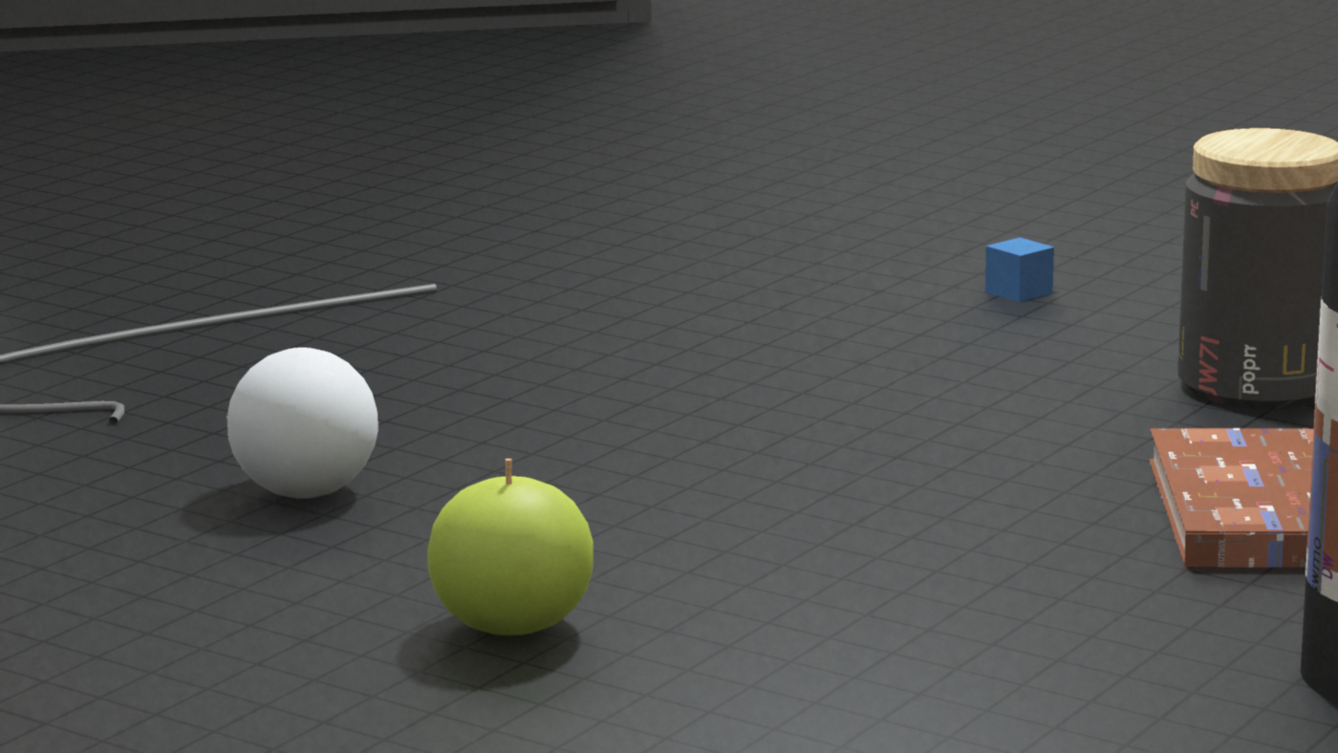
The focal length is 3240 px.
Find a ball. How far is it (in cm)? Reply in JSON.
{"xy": [302, 422], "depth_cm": 140.4}
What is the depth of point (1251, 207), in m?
1.518
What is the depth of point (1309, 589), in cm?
122.7
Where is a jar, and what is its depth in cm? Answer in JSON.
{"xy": [1255, 266], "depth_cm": 152.6}
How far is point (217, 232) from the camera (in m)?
1.873
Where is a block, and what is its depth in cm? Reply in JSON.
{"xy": [1019, 269], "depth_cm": 172.2}
